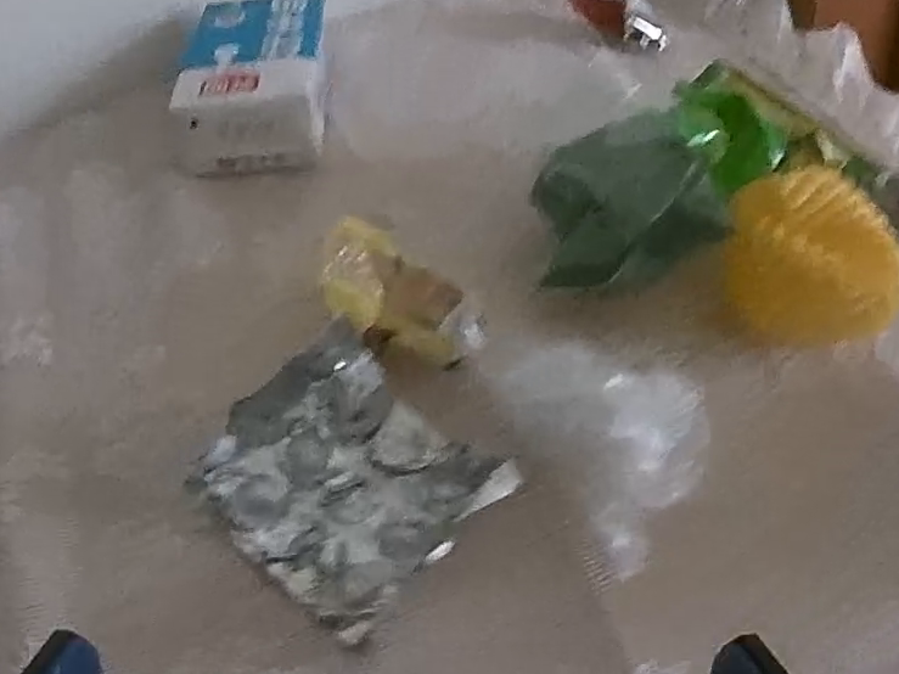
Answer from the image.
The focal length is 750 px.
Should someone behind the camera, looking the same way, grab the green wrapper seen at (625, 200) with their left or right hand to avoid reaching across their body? right
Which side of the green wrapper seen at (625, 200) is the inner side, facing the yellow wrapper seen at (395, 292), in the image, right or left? left
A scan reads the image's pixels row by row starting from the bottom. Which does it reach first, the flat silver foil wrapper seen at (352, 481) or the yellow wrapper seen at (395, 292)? the flat silver foil wrapper
